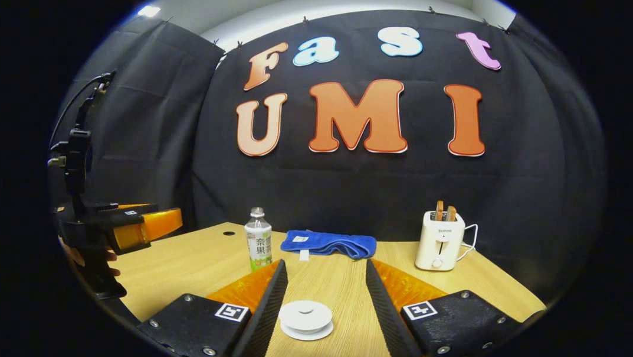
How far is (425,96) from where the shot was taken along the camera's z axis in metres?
0.51

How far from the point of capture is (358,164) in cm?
62.5

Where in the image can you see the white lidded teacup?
(306,319)

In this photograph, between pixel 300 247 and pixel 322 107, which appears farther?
pixel 322 107

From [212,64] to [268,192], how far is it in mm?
1180

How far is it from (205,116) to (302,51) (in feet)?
2.29

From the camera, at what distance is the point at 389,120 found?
56.8cm

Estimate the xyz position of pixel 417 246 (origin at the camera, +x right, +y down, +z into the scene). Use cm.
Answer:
(35.0, 27.0, 54.5)

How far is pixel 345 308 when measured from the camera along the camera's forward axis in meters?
0.28

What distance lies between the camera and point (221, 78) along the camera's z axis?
0.94 m

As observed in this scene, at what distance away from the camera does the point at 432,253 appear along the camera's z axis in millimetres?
364

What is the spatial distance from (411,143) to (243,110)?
0.76 m

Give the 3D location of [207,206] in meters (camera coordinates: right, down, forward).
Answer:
(-0.605, 0.176, 0.912)

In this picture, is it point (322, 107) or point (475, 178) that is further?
point (322, 107)

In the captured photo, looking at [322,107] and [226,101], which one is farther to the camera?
[226,101]

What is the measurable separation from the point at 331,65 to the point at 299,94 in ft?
0.67

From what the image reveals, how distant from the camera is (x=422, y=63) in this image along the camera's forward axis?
0.51 m

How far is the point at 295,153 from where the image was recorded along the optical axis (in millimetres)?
711
